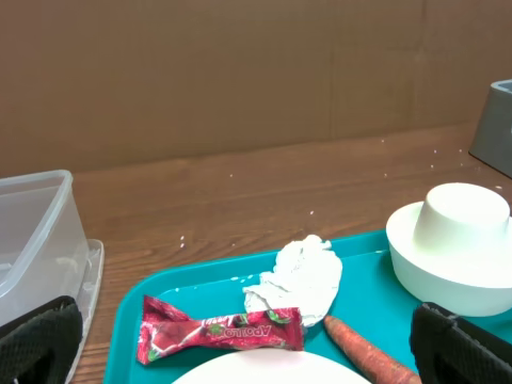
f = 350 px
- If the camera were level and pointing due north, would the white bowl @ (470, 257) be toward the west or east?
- east
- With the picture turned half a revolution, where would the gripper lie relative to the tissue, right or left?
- right
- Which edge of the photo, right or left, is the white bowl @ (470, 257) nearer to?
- right
